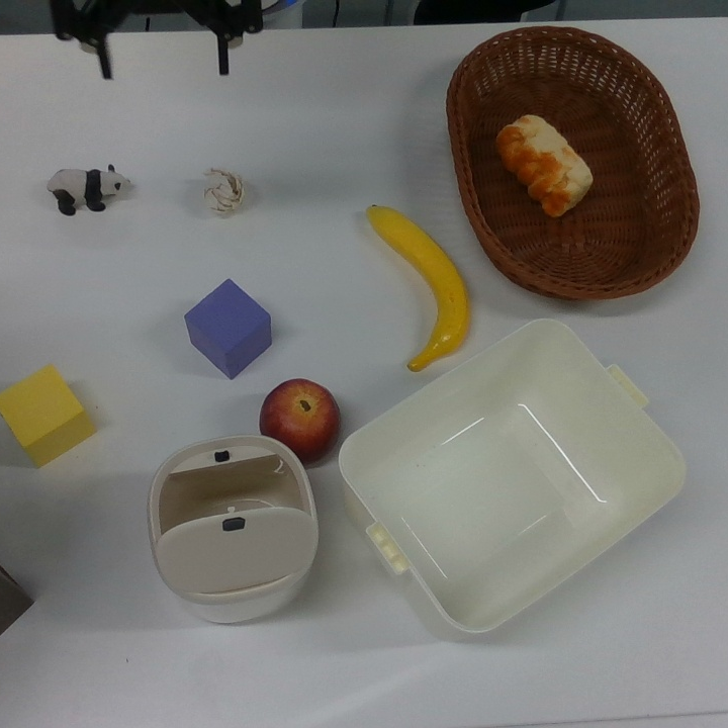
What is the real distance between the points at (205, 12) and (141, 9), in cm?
4.5
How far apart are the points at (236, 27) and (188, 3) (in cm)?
4.8
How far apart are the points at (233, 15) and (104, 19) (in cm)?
9.2
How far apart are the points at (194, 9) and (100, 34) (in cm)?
7.3
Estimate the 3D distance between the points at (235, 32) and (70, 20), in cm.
11.7
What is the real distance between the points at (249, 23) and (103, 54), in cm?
11.0
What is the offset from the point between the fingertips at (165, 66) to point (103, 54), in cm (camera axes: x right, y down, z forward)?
-4.0, 0.2, -3.4
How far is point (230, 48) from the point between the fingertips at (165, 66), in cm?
5.6
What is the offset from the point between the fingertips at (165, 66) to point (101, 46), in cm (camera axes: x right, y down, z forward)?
-4.0, -0.1, -4.1
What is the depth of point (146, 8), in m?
0.625
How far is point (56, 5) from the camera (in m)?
0.614
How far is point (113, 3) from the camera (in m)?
0.613
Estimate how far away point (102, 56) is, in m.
0.663
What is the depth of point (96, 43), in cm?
65.0
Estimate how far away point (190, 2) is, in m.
0.616
